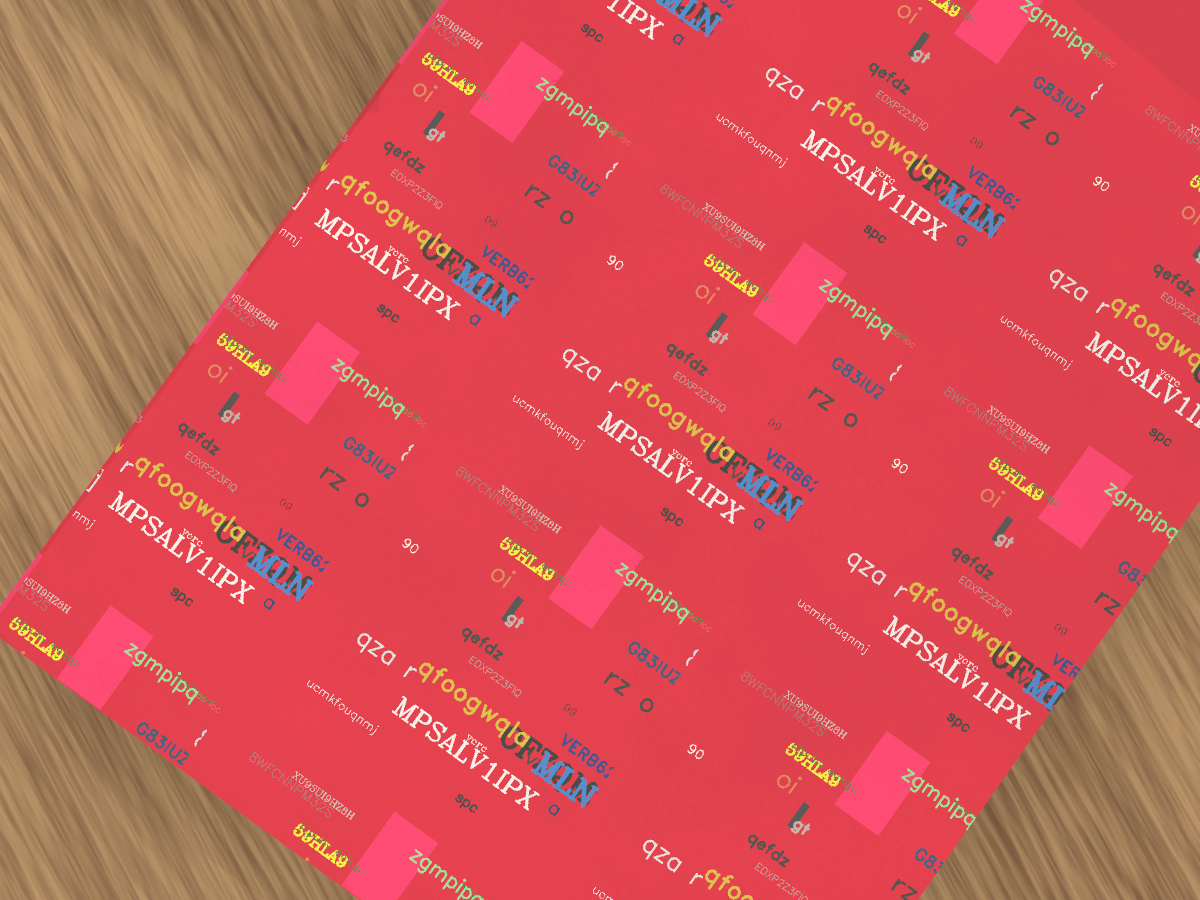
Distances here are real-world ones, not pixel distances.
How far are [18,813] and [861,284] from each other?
18.5 cm

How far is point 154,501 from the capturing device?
512 mm

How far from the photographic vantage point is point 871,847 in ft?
1.665

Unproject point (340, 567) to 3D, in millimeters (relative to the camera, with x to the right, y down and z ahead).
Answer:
(-47, 21, 511)

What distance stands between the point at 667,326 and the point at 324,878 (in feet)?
0.399

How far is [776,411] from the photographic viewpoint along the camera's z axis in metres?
0.512

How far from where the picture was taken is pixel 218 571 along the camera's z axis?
511 millimetres

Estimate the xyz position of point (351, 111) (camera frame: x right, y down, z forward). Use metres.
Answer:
(-0.047, -0.064, 0.537)

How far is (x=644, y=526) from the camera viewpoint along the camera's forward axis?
0.511 meters

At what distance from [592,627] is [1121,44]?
14.3 cm

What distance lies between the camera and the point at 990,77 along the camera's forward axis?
1.693 ft

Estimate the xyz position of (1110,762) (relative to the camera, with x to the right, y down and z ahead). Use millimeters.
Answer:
(96, 58, 530)

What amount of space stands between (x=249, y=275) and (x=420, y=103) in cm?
4.4

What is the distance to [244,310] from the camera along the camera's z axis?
20.22 inches

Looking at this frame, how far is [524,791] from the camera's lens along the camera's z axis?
1.668 feet

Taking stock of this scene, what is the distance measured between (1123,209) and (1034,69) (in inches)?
1.19

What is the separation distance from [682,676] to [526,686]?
0.092 feet

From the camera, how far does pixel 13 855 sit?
529mm
